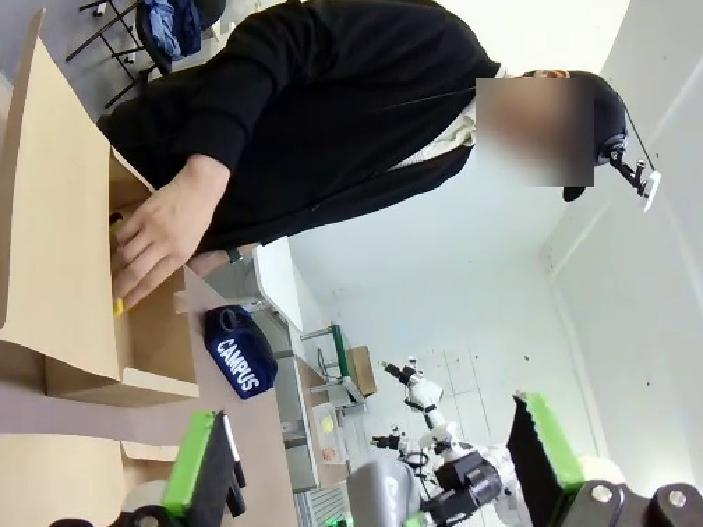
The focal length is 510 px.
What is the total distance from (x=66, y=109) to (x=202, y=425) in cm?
34.0

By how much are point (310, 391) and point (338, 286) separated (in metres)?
1.753

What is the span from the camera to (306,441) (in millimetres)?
1988

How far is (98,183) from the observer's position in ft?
1.392

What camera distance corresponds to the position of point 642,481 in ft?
8.127

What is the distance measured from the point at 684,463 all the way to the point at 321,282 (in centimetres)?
278.3

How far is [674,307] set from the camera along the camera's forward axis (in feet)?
7.064

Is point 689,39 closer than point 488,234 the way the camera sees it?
Yes

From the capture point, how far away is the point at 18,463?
0.251 metres

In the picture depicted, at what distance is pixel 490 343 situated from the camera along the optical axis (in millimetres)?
3446

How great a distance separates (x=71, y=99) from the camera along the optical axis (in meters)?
0.370

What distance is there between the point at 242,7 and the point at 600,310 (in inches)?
117.89

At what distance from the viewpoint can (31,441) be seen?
0.268 m

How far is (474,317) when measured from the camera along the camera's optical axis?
11.693 feet

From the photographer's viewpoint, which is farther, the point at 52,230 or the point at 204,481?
the point at 52,230

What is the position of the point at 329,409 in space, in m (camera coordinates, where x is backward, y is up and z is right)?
(-2.411, -0.714, -0.105)

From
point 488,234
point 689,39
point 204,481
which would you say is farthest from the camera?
point 488,234

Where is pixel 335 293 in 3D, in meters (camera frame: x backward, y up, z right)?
(-3.894, -0.230, -0.123)

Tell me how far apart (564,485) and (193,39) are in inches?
102.70

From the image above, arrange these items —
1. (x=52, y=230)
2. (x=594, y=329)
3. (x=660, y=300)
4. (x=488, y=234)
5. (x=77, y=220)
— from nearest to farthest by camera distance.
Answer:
1. (x=52, y=230)
2. (x=77, y=220)
3. (x=660, y=300)
4. (x=594, y=329)
5. (x=488, y=234)

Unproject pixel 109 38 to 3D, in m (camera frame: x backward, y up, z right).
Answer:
(-2.284, 1.203, -1.270)

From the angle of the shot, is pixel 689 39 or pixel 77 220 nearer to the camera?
pixel 77 220

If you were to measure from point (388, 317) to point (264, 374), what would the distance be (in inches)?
107.57
